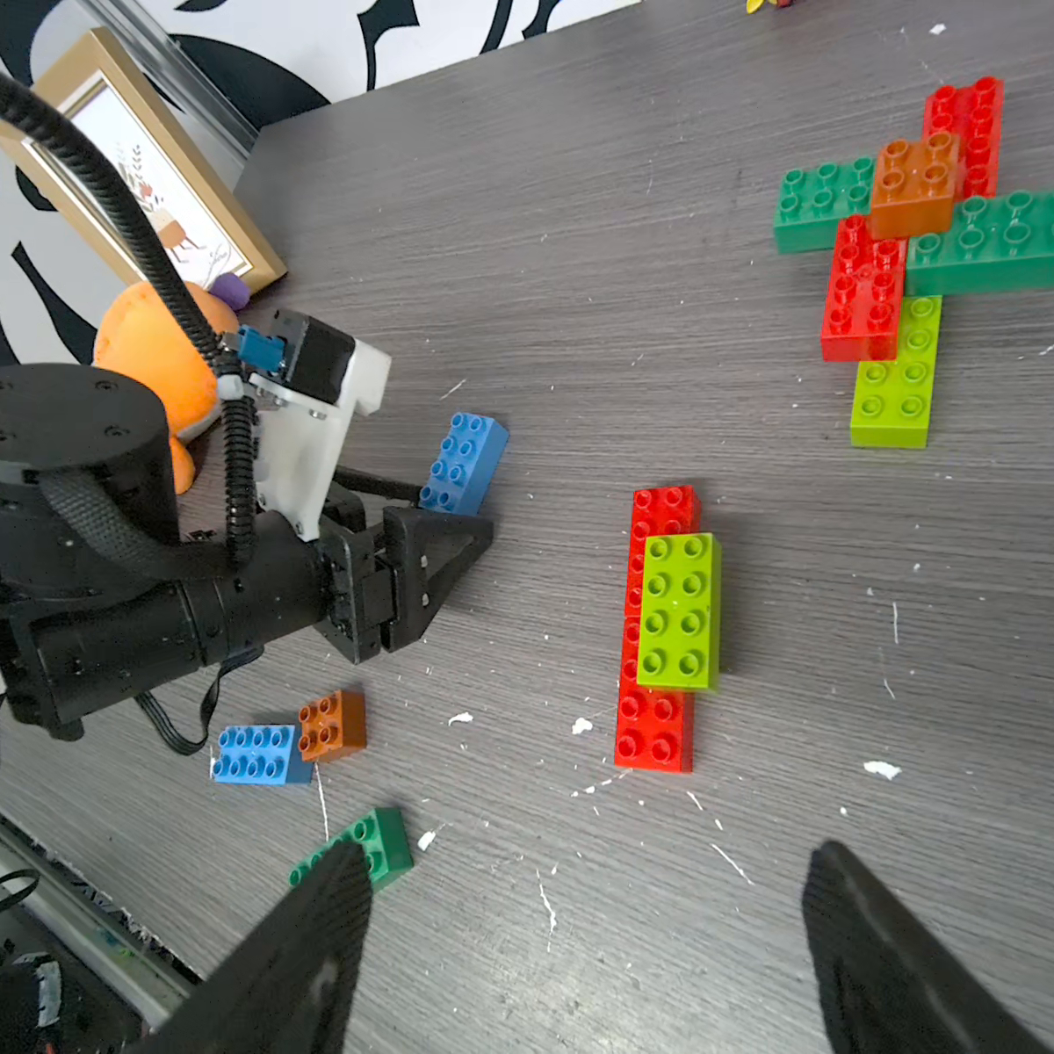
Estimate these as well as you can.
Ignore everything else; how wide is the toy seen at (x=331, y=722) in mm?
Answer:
40 mm
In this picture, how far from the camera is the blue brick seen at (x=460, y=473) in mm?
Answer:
368 mm
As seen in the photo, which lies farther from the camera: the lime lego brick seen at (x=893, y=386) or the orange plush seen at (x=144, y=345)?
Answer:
The orange plush
